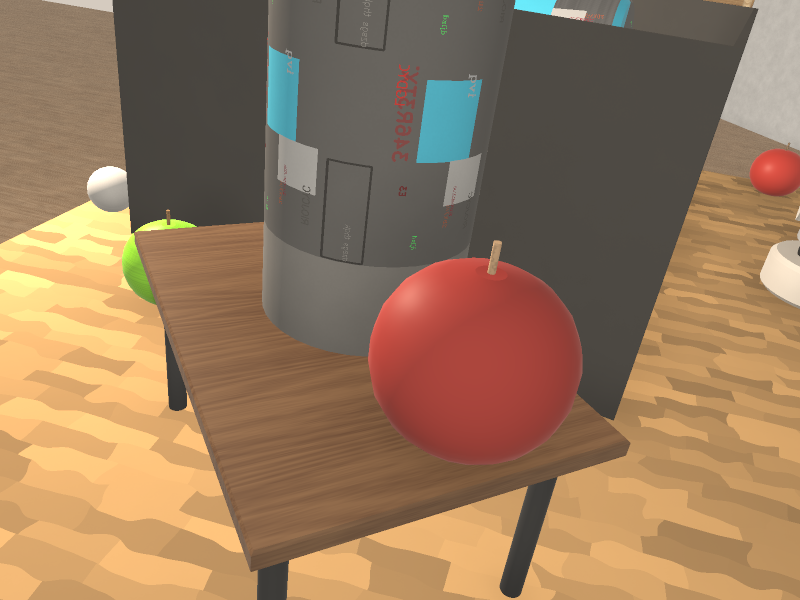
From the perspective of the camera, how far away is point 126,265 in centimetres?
44.0

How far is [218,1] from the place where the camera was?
0.424 m

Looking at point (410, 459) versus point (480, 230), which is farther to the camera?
point (480, 230)

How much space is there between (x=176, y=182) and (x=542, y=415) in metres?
0.396

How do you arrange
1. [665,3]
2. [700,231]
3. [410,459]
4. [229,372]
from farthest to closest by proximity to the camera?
[665,3], [700,231], [229,372], [410,459]

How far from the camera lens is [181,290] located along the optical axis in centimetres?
29.3

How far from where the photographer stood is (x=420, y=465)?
0.214m

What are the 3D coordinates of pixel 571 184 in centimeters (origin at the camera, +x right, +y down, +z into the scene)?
(9.5, -6.4, 36.8)

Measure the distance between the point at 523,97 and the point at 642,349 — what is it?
228 mm

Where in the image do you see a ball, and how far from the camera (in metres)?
(109, 189), 0.569 metres

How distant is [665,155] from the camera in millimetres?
341

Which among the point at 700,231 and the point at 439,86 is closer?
the point at 439,86

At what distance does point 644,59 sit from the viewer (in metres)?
0.328

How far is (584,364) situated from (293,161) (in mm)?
244

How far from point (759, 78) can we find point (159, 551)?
5.059m

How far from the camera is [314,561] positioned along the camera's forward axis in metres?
0.296

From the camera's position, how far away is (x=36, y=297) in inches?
18.00

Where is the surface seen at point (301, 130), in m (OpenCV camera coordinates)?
(-0.034, -0.059, 0.230)
